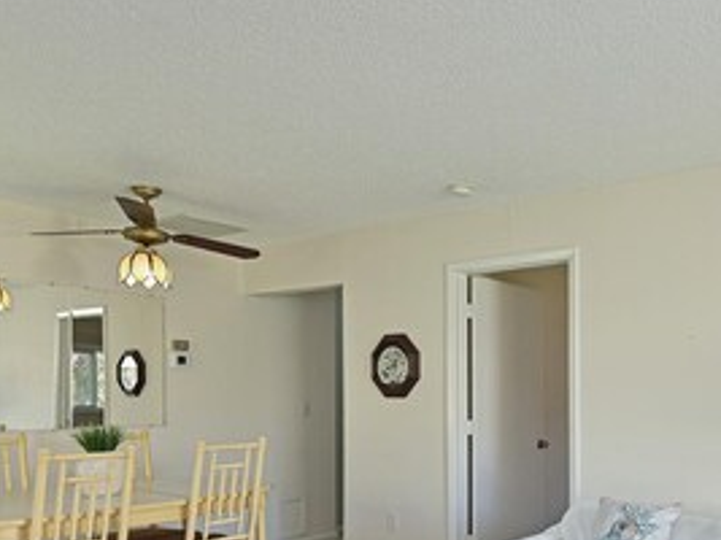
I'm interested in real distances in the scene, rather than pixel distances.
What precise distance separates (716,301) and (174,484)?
3.52m

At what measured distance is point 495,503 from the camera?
433 cm

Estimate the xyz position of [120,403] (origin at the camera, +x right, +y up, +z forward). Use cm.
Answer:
(-145, -90, 507)

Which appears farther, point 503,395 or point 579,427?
point 503,395

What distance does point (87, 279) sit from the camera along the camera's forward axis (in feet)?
16.7

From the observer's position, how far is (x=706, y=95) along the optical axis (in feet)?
8.11

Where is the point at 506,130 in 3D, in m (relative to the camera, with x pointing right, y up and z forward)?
(0.61, 0.56, 2.99)

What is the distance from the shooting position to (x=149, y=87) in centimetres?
286

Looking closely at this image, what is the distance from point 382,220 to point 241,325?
163 cm

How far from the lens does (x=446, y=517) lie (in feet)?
13.6

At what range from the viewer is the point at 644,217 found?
3413 mm

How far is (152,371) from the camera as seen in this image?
5262mm

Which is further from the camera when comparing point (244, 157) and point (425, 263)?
point (425, 263)

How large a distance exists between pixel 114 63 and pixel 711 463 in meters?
2.77

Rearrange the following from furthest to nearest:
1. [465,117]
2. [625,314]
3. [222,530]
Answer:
1. [222,530]
2. [625,314]
3. [465,117]

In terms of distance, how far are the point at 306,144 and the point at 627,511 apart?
2.11 meters

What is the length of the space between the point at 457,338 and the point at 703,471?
171 cm

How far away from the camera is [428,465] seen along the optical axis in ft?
14.2

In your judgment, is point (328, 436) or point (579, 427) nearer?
point (579, 427)

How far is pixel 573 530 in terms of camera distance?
10.2 feet

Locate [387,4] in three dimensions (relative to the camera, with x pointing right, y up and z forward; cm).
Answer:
(10, 70, 212)

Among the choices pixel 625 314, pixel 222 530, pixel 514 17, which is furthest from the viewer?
pixel 222 530

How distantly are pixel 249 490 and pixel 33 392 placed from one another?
164 centimetres
